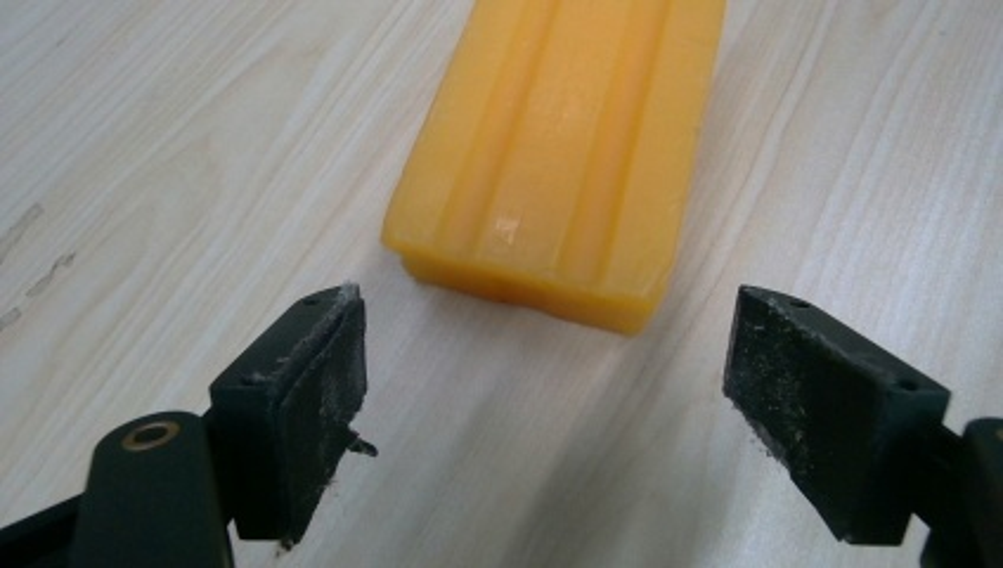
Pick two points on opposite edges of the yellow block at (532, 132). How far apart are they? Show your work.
Real span ≈ 6.9 cm
Endpoints: (431, 109), (689, 170)
Span in the image = √((689 − 431)² + (170 − 109)²) = 265 px
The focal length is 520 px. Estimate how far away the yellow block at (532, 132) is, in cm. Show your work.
Distance = focal length × real span ÷ span in the image = 520 × 6.9 ÷ 265 = 13.5 cm
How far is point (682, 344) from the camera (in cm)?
14.1
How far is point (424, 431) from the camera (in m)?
0.140
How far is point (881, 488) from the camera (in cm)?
6.7
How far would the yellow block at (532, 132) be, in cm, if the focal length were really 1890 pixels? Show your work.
Distance = focal length × real span ÷ span in the image = 1890 × 6.9 ÷ 265 = 49.2 cm
